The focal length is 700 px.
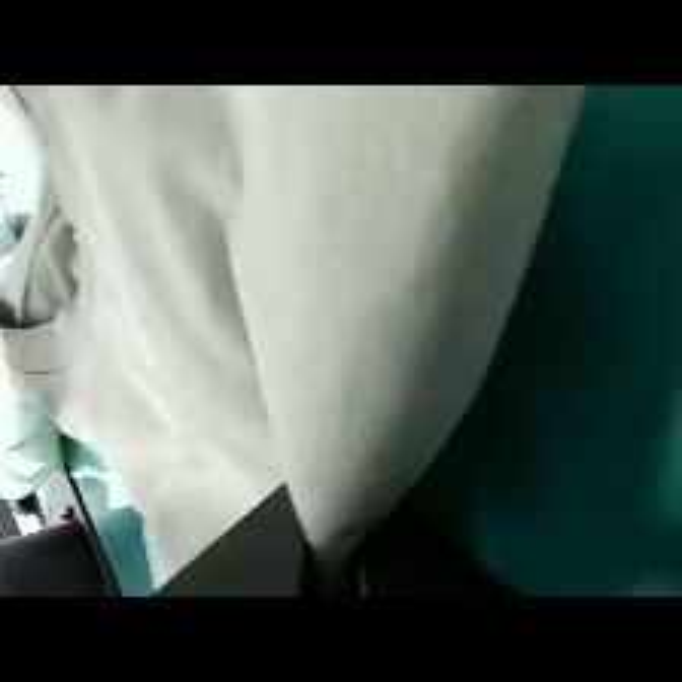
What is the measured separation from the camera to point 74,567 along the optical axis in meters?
0.525

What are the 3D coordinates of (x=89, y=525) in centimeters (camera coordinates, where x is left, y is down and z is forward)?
(15.7, 11.1, 53.0)

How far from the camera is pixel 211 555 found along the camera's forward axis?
0.117 m

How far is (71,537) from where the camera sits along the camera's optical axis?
1.778ft

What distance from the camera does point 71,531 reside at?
1.795 ft

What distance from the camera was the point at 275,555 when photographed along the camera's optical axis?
11.7cm

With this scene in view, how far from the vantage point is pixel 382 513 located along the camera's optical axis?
0.133 meters

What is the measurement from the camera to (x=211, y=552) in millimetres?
118

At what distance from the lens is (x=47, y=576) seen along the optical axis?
0.512 metres

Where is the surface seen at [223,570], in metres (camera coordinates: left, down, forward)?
(0.012, 0.031, 0.112)

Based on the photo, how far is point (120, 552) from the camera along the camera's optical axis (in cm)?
46.6
